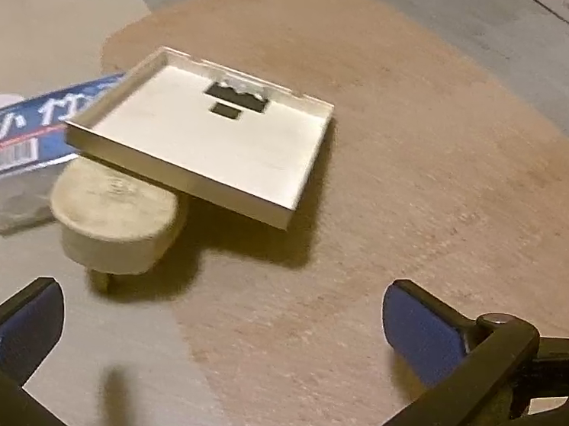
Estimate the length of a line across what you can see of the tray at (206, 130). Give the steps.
True span ≈ 8.8 cm
Edges: (102, 95), (313, 170)
Apparent span = √((313 − 102)² + (170 − 95)²) = 224 px
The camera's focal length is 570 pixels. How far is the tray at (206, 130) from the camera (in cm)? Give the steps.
Distance = focal length × true span ÷ apparent span = 570 × 8.8 ÷ 224 = 22.4 cm
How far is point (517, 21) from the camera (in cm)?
29.9
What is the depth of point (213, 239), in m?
0.220
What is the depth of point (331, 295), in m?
0.193
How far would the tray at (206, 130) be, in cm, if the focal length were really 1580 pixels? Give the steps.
Distance = focal length × true span ÷ apparent span = 1580 × 8.8 ÷ 224 = 62.1 cm
